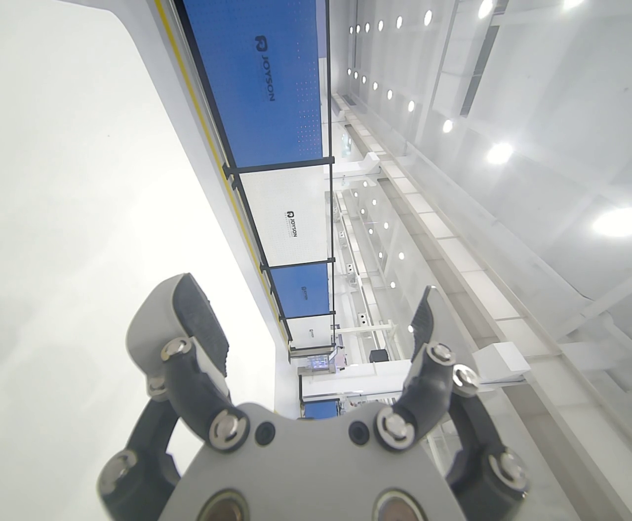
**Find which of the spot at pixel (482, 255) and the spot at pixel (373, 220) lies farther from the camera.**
the spot at pixel (373, 220)

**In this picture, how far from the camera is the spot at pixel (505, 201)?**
9.3 ft

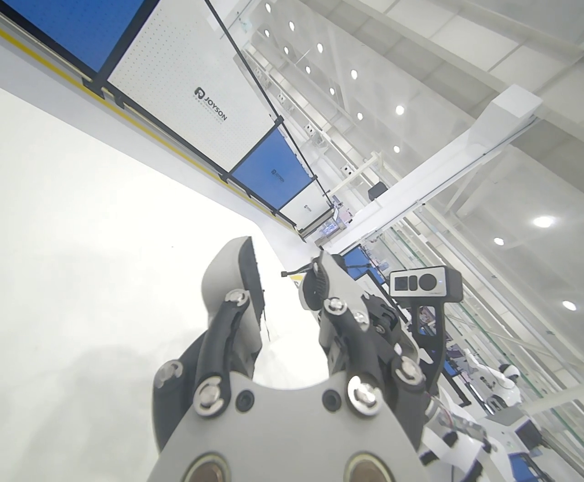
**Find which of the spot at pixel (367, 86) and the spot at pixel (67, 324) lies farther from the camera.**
the spot at pixel (367, 86)

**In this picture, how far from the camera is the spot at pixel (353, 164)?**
16.0 ft

